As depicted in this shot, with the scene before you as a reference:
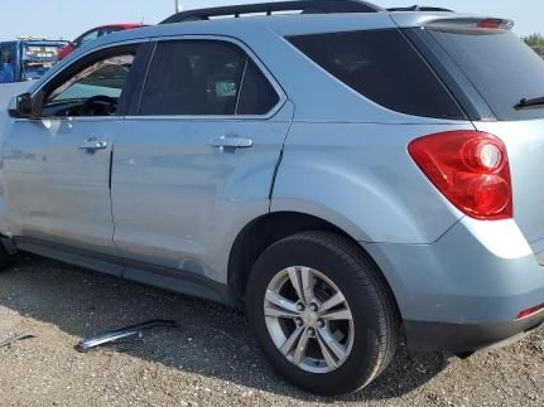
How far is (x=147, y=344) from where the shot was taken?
3.84 m

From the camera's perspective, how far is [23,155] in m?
4.50

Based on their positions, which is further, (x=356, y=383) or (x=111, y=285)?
(x=111, y=285)

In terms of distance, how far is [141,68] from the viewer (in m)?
3.95

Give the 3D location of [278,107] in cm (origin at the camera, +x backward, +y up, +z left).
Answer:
(-323, 47, -3)

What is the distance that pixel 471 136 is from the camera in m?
2.69

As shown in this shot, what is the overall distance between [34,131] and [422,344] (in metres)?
2.96

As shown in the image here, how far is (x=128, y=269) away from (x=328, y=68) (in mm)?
1792

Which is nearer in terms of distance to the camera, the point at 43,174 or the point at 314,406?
the point at 314,406

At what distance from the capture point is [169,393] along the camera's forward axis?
3.28 metres

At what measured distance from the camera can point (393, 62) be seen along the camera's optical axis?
2.95 metres

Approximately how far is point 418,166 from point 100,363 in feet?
6.74

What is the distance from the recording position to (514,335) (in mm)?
2838

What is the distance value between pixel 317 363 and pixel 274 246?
2.00 ft

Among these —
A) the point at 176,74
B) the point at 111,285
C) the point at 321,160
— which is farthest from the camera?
the point at 111,285

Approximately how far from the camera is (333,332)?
10.4 feet

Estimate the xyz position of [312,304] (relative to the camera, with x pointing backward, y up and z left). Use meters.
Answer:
(-3.14, -0.48, -0.19)

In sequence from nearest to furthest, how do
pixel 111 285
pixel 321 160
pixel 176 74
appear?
pixel 321 160 < pixel 176 74 < pixel 111 285

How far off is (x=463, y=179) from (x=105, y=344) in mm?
2287

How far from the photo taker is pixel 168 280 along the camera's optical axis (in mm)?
3795

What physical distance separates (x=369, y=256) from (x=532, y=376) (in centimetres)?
117

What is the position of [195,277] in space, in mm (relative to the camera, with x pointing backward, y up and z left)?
(-3649, -412, 426)
